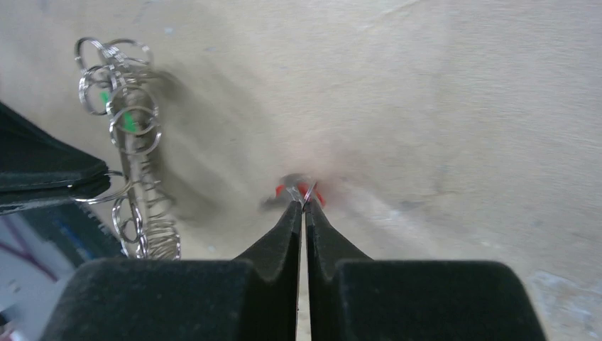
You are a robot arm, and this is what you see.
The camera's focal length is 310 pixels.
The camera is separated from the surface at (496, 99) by 13.0 cm.
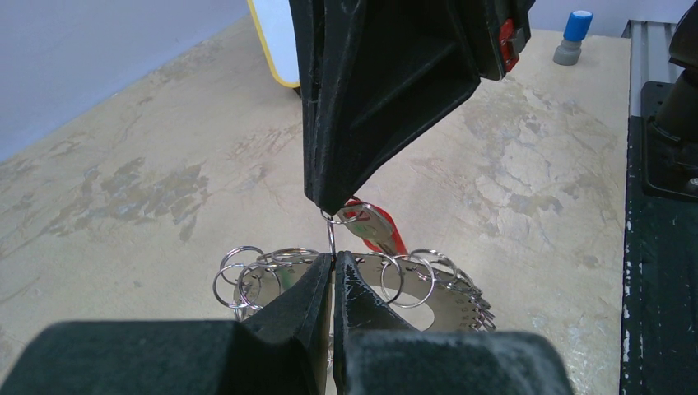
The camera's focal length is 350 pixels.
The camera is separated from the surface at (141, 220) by 36.5 cm.
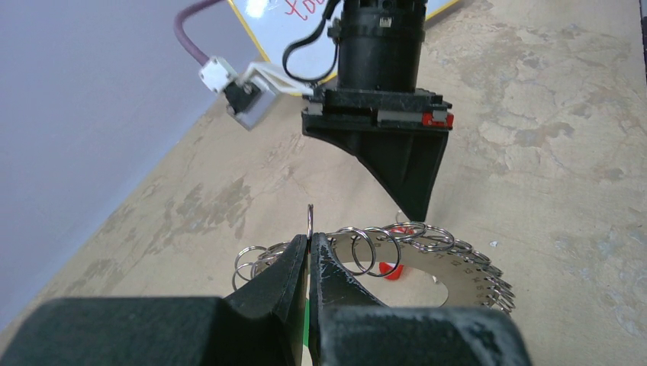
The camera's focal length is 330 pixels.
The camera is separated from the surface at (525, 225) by 25.8 cm.
